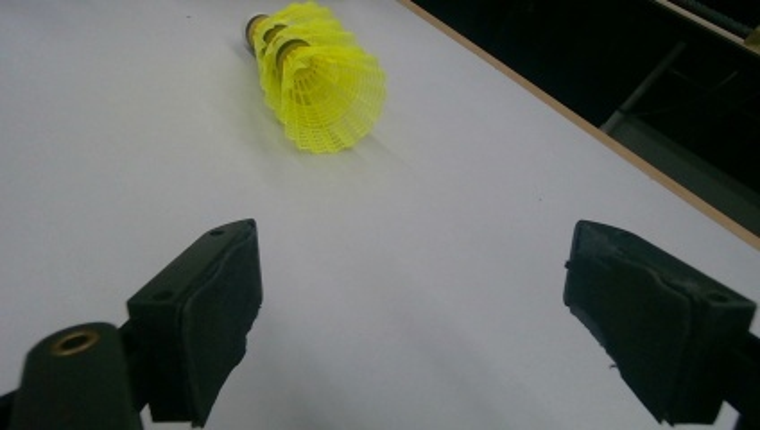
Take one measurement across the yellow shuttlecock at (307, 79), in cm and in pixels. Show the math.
Physical size ≈ 6.7 cm
Opposite edges: (265, 93), (375, 59)
Apparent size = √((375 - 265)² + (93 - 59)²) = 115 px
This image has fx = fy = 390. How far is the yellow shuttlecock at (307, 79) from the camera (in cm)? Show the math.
Distance = focal length × physical size / apparent size = 390 × 6.7 / 115 = 22.7 cm
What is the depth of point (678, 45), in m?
1.29
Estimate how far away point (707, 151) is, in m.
1.43
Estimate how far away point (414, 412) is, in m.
0.15
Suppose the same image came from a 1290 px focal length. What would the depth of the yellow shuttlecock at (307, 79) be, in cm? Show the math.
Distance = focal length × physical size / apparent size = 1290 × 6.7 / 115 = 75.2 cm
